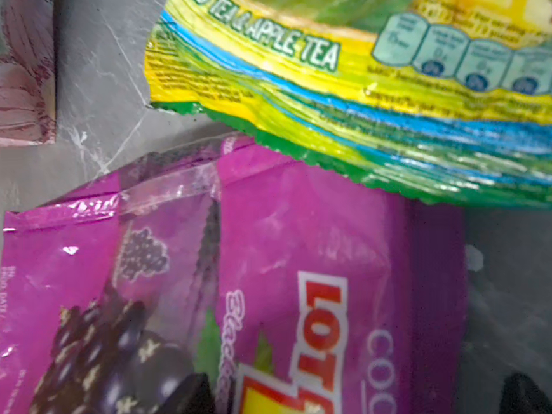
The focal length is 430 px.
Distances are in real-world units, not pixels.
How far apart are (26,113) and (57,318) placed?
18.0 centimetres

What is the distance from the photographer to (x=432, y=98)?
7.3 centimetres

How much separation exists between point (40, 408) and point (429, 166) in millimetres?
125

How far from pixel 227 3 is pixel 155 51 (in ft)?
0.116

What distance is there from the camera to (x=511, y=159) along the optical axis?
0.067 meters

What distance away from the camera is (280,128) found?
0.100 m

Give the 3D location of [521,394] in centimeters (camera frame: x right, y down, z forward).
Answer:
(4.8, 3.4, 8.1)

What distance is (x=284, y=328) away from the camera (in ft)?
0.324

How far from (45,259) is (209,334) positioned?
0.268 ft

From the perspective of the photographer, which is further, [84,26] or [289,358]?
[84,26]

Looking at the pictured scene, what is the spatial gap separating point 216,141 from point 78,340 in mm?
69

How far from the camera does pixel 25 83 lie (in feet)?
0.949

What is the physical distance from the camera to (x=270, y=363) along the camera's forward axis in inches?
3.87

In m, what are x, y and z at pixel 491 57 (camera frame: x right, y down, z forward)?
(0.039, -0.025, 0.070)

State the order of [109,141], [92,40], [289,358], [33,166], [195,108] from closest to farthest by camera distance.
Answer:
[289,358]
[195,108]
[109,141]
[92,40]
[33,166]

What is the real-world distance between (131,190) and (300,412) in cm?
9.3

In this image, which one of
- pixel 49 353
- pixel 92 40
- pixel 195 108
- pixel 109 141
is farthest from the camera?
pixel 92 40

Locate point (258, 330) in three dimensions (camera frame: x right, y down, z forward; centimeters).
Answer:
(-0.3, 2.6, 10.4)

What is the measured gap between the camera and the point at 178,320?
12.0cm

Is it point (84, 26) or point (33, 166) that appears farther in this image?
point (33, 166)

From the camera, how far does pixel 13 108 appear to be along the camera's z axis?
11.29 inches

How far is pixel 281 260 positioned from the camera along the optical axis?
102mm
